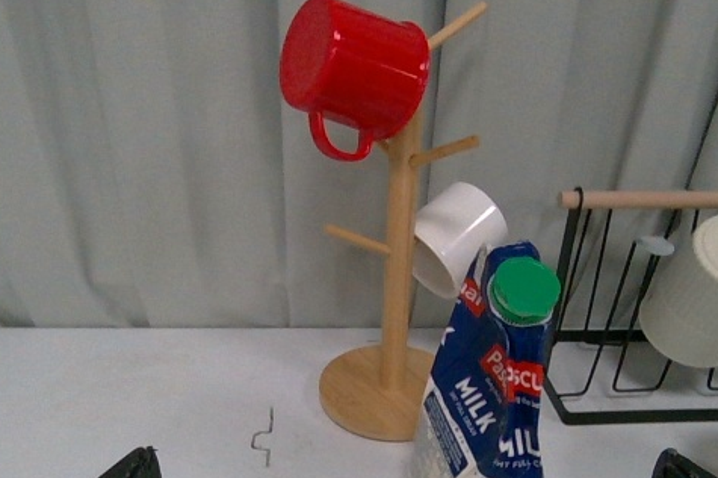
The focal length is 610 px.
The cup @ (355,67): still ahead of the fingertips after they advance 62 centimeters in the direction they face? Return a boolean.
false
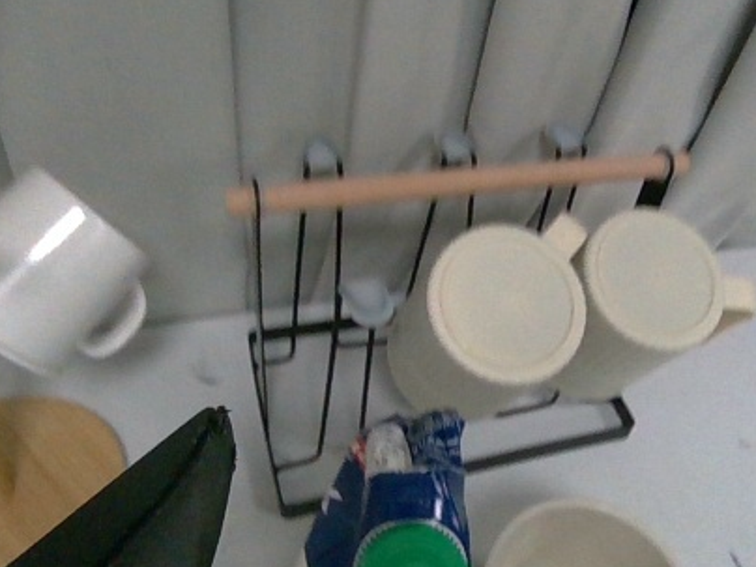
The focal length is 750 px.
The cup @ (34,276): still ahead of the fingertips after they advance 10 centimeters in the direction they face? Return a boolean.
true
